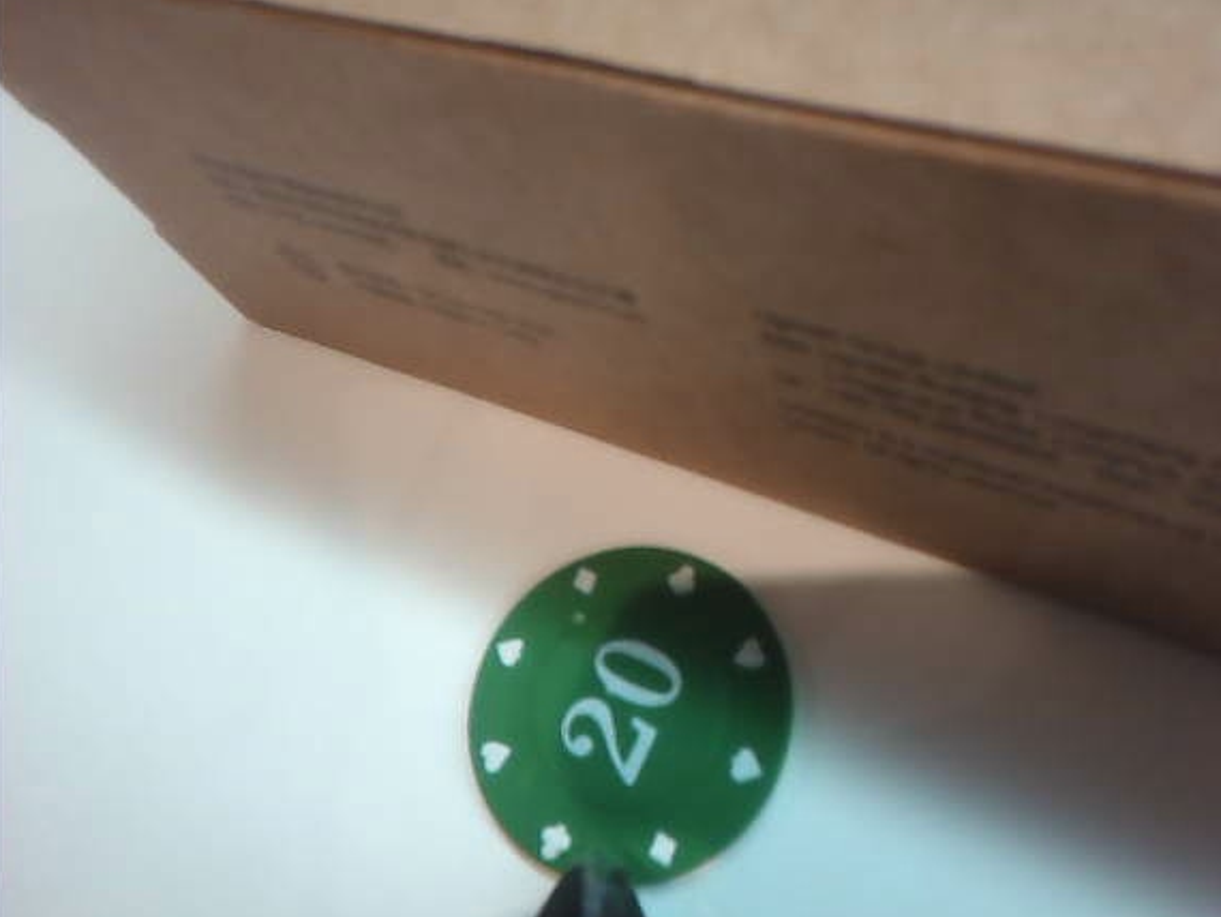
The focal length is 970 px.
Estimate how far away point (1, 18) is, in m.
0.096
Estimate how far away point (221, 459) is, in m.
0.143
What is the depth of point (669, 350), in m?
0.094
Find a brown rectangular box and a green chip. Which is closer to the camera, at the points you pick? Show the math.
Brown rectangular box: pixel (849, 305), depth ≈ 7.3 cm
Green chip: pixel (628, 712), depth ≈ 11.3 cm
Compare the depths: 7.3 < 11.3
Closer: brown rectangular box
